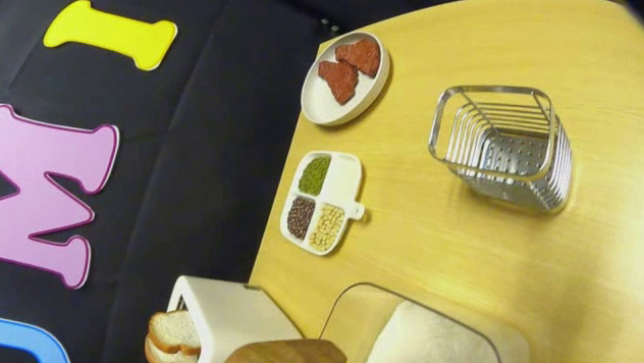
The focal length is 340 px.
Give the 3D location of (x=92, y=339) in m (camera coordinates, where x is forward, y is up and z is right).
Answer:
(0.464, -0.353, -0.457)

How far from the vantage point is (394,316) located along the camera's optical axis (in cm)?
30.6

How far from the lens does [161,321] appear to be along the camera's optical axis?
0.346 m

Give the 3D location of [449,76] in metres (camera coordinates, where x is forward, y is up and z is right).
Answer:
(0.359, 0.149, 0.162)

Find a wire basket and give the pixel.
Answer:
(501,143)

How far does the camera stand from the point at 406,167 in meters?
0.385

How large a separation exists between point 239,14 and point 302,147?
0.464m

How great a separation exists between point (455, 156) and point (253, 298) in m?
0.371

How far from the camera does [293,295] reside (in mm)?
470

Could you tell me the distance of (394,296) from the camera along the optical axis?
332 millimetres

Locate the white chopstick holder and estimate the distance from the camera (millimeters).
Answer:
(228,321), 354 millimeters

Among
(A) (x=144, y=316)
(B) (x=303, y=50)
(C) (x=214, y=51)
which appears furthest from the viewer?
(B) (x=303, y=50)

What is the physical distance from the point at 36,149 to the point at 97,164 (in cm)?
13.7

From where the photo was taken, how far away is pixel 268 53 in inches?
29.63

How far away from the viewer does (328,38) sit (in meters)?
0.872

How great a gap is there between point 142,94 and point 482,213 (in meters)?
0.630

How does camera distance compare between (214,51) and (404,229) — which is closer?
(404,229)

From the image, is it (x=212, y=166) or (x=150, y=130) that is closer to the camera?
(x=150, y=130)

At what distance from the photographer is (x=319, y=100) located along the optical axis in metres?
0.566
